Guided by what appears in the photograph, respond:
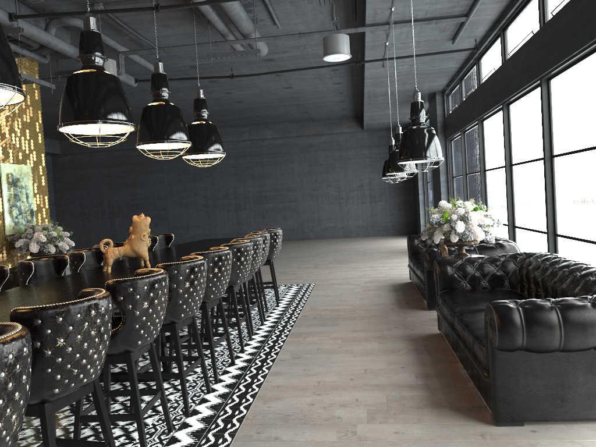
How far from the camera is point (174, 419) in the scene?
360 centimetres

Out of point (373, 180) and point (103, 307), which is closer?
point (103, 307)

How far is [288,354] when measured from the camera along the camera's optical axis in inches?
196

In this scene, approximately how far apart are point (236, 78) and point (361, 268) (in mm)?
5140

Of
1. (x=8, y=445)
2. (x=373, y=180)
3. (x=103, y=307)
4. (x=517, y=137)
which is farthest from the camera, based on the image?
(x=373, y=180)

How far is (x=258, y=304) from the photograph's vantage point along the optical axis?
6.16m

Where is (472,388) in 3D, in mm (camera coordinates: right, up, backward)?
(1302, -1267, -3842)

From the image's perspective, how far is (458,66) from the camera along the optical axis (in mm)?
9766

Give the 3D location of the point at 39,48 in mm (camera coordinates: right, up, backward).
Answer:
(-3437, 2259, -6871)

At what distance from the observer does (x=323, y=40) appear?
6.66m

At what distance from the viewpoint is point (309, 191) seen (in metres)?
19.0

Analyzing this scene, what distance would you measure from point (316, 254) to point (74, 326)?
11650 mm

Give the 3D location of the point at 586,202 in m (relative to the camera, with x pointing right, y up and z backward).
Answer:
(2.75, 0.15, -4.92)

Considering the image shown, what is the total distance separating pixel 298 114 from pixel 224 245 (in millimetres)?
12853

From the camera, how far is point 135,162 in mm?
19731

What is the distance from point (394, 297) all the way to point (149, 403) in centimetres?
483

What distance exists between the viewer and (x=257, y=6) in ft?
24.7

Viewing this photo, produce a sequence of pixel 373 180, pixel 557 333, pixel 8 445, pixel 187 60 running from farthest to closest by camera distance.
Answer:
pixel 373 180 > pixel 187 60 > pixel 557 333 > pixel 8 445

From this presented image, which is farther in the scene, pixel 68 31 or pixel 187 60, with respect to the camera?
pixel 187 60

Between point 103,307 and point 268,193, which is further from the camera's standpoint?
point 268,193

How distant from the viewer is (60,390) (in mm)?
2272

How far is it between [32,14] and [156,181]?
1442cm

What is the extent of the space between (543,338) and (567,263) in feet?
5.07
